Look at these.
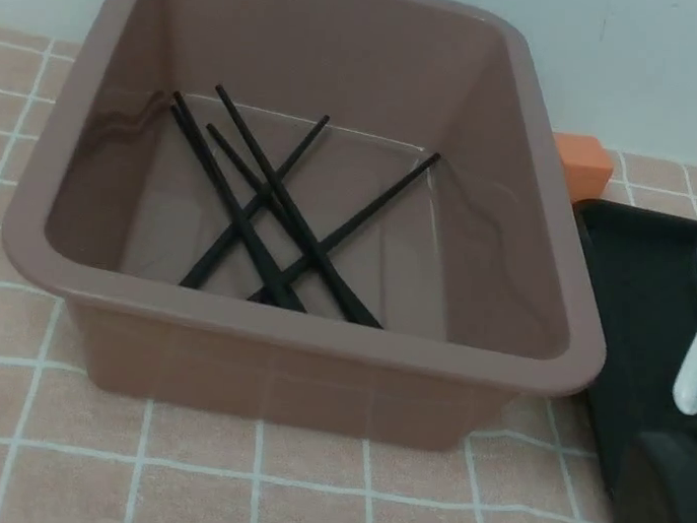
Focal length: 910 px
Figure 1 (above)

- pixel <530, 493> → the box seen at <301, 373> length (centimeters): 12.3
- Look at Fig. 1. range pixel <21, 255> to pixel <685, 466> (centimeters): 25.6
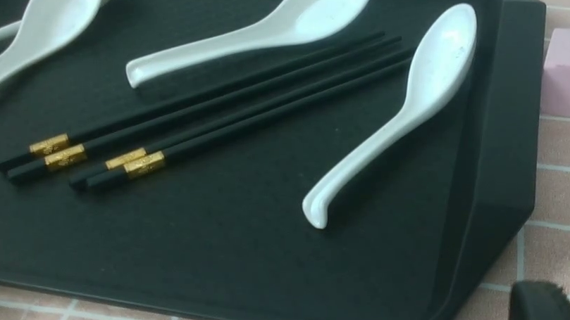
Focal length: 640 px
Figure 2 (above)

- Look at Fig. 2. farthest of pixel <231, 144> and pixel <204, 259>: pixel <231, 144>
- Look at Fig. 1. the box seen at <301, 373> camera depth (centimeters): 34.8
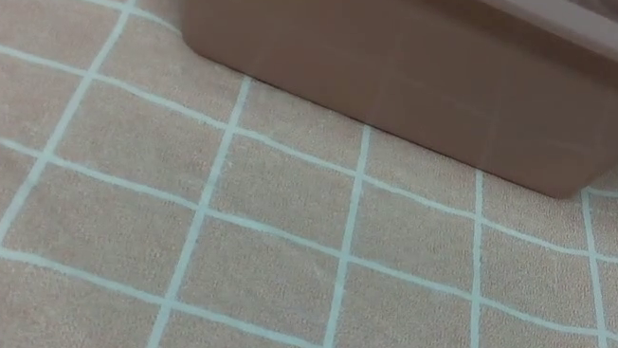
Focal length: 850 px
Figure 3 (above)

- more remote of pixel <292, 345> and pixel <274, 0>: pixel <274, 0>
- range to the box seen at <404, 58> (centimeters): 28.9
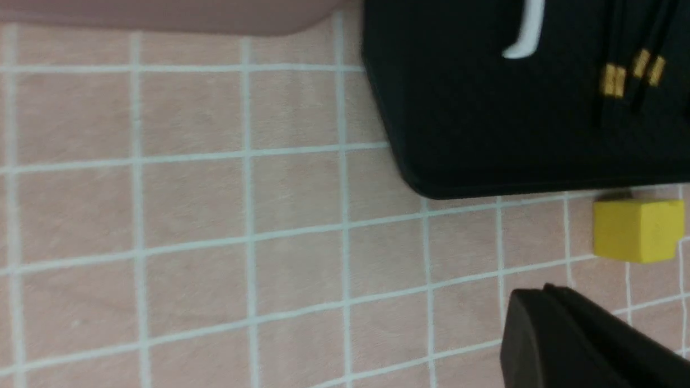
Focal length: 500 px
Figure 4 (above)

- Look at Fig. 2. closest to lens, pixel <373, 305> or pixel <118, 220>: pixel <373, 305>
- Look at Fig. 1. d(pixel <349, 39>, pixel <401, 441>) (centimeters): 25.9
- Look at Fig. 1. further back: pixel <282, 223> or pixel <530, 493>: pixel <282, 223>
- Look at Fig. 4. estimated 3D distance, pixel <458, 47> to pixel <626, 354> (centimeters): 21.7
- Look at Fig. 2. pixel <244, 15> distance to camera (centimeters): 47.2
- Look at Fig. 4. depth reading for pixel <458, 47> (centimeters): 27.9
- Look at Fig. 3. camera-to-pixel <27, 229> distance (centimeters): 24.7
